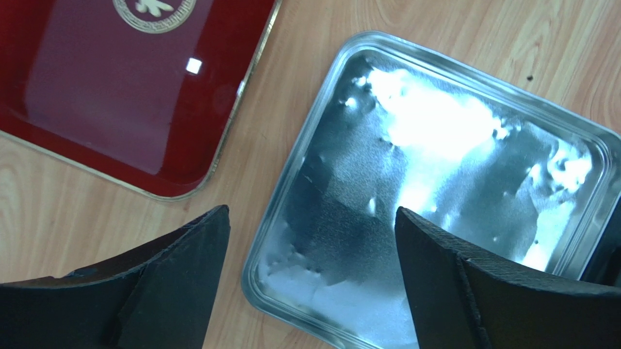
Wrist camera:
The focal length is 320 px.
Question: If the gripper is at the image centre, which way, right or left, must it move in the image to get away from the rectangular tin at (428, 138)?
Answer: Left

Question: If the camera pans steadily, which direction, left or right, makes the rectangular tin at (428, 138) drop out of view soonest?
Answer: Left

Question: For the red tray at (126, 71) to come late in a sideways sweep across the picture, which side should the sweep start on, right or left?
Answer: Right

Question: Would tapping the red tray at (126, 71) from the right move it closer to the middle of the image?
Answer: No

